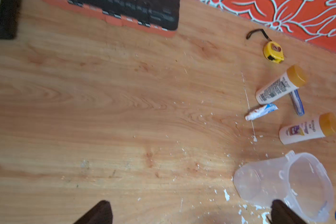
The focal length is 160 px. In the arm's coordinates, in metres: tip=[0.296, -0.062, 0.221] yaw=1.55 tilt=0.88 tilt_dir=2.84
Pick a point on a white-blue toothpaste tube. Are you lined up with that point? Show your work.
White-blue toothpaste tube: at (261, 111)
Where the gripper would land, going straight down: (153, 192)
Gap right in the image ≈ 0.242 m
Gap up in the image ≈ 0.164 m
Image right, in the arm's axes = (cos(yaw), sin(yaw)) = (cos(1.55), sin(1.55)) = (0.021, 1.000)
Image up, in the arm's axes = (-sin(yaw), cos(yaw)) = (-1.000, 0.021)
Move = gap right * image right + gap up * image up = 0.242 * (0.021, 1.000) + 0.164 * (-1.000, 0.021) = (-0.159, 0.245) m
Target = tip + move = (0.296, -0.062) + (-0.159, 0.245) = (0.137, 0.183) m
Distance to move = sqrt((-0.159)^2 + 0.245^2) = 0.292 m
Lined up (within 0.02 m)? 0.292 >= 0.02, so no
